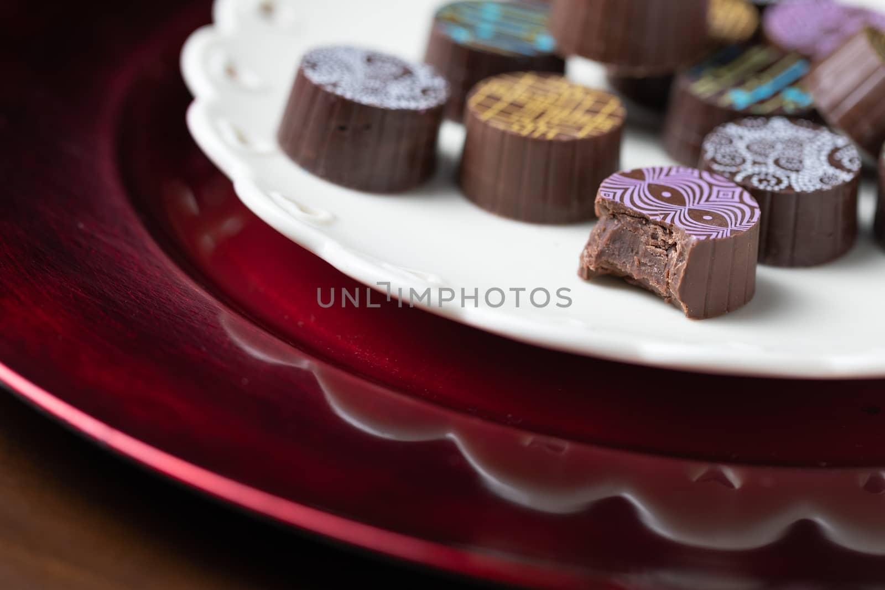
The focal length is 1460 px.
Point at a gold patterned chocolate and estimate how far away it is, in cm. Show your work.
Location: (544, 107)
Edge pixels: (470, 98), (624, 116)
Apparent size = sqrt((624 - 470)**2 + (116 - 98)**2) = 155 px
Actual size ~ 3.0 cm
Depth = focal length * actual size / apparent size = 1460 * 3.0 / 155 = 28.3 cm
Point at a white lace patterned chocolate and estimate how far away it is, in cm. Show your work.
Location: (781, 156)
Edge pixels: (703, 147), (859, 165)
Apparent size = sqrt((859 - 703)**2 + (165 - 147)**2) = 157 px
Actual size ~ 3.0 cm
Depth = focal length * actual size / apparent size = 1460 * 3.0 / 157 = 27.9 cm
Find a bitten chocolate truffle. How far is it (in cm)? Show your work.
Location: (677, 238)
Edge pixels: (597, 212), (755, 265)
Apparent size = sqrt((755 - 597)**2 + (265 - 212)**2) = 167 px
Actual size ~ 2.9 cm
Depth = focal length * actual size / apparent size = 1460 * 2.9 / 167 = 25.4 cm
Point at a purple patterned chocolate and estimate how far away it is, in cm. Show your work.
Location: (685, 200)
Edge pixels: (604, 182), (758, 216)
Apparent size = sqrt((758 - 604)**2 + (216 - 182)**2) = 158 px
Actual size ~ 2.8 cm
Depth = focal length * actual size / apparent size = 1460 * 2.8 / 158 = 25.9 cm
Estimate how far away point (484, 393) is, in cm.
23.5
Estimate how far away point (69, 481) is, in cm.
22.0
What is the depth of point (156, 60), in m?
0.321
